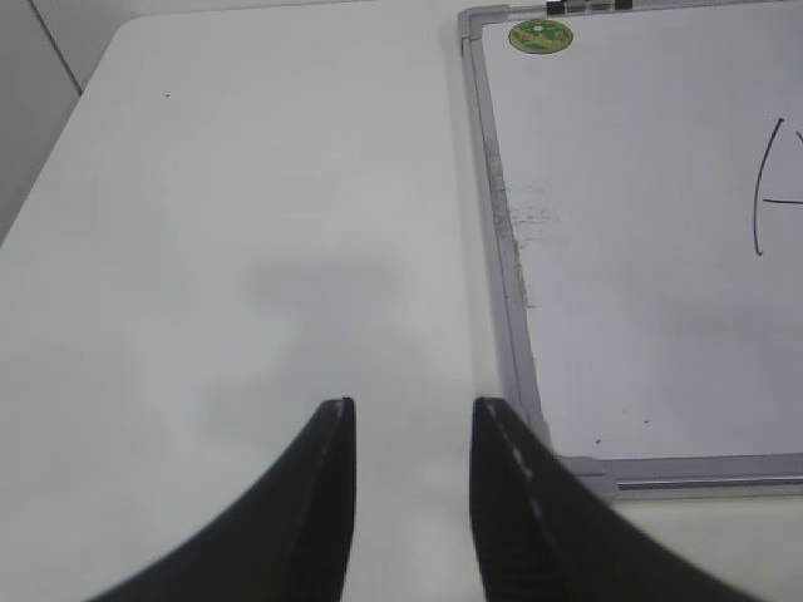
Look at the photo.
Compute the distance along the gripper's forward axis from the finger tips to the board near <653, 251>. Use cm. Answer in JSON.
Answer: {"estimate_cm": 26.1}
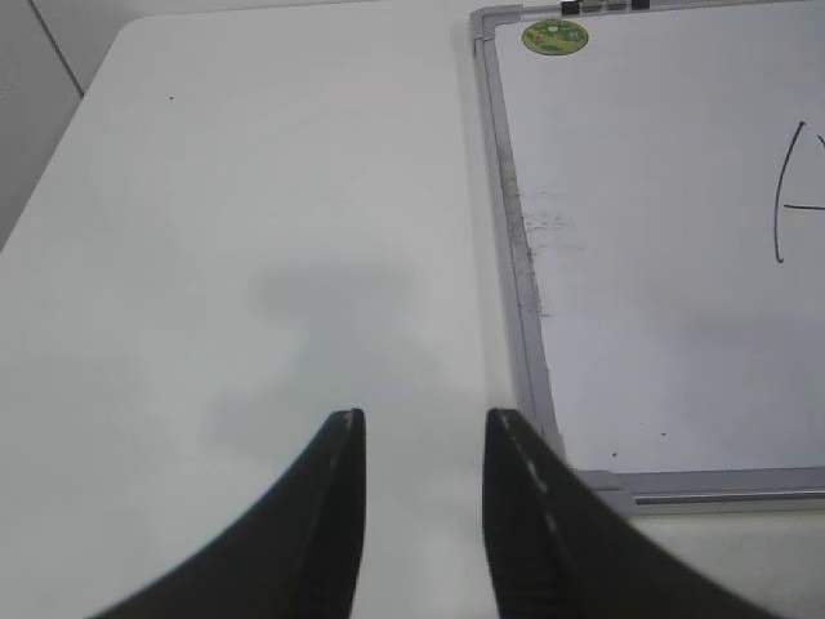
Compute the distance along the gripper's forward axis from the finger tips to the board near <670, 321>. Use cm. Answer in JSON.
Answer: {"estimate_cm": 22.3}
